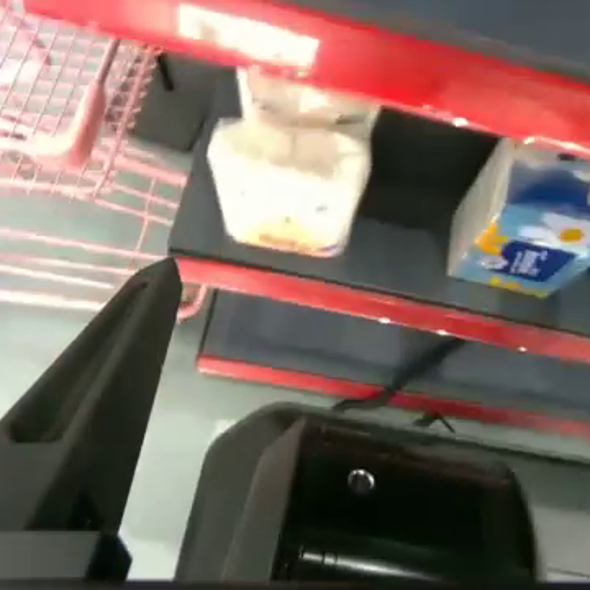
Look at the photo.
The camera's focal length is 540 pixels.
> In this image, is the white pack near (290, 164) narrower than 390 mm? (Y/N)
Y.
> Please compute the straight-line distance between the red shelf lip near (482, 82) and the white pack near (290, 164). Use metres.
About 0.291 m apart.
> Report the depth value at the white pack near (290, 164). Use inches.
It's 21.4 in away.
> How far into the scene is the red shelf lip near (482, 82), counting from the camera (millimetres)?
285 mm from the camera.
